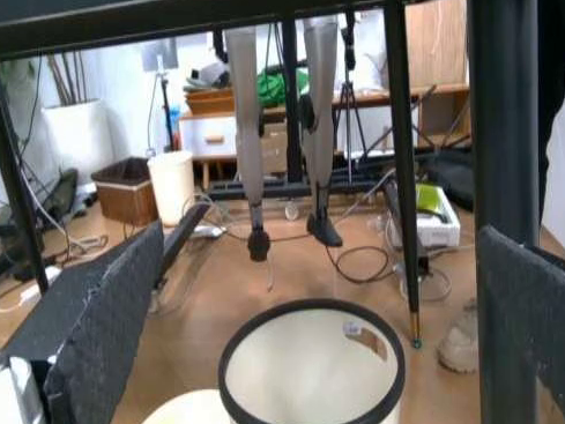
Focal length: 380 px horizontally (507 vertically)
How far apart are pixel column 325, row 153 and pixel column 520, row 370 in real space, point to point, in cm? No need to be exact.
101 cm

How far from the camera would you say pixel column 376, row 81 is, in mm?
2530 mm

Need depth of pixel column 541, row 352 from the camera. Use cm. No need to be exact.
9 cm

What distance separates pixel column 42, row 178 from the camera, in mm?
2582 mm

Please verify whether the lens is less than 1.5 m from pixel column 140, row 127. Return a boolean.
false

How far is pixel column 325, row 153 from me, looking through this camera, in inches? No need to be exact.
51 in

